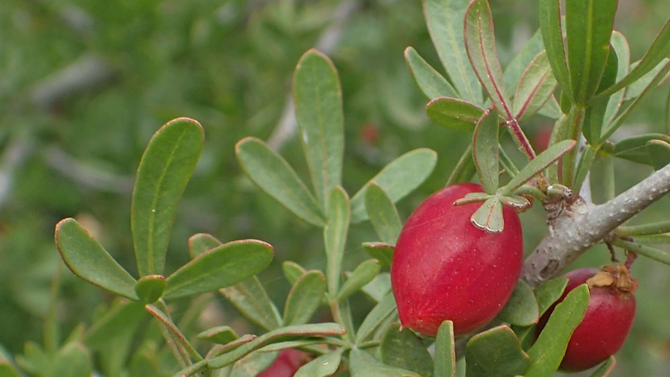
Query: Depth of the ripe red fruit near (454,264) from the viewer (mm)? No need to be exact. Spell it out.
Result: one hundred twelve millimetres
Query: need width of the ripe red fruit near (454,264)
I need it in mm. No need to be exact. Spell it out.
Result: twelve millimetres
